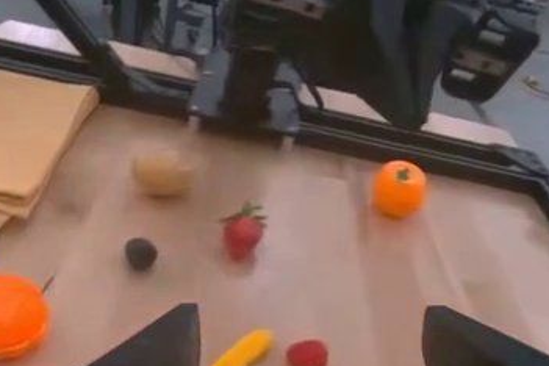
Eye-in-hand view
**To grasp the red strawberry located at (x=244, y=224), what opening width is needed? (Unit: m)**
about 0.038 metres

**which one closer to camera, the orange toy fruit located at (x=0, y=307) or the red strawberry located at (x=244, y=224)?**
the orange toy fruit

